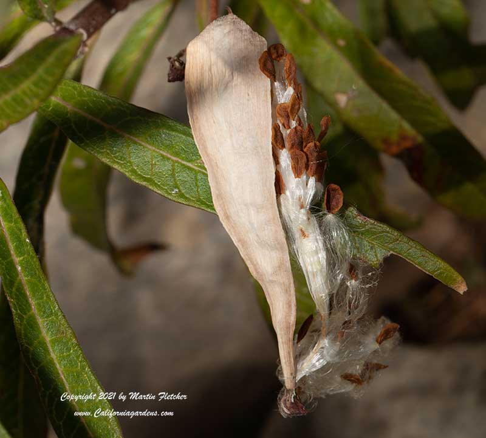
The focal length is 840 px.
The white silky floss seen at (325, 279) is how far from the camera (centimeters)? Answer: 17.6 cm
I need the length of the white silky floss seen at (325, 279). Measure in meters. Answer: 0.073 m
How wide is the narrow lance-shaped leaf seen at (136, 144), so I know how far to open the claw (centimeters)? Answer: 1.4 cm
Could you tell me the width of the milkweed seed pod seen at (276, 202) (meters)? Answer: 0.024 m
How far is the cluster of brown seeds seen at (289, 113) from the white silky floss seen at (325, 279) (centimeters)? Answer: 3.5 cm
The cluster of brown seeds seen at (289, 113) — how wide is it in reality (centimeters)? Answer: 1.2 cm
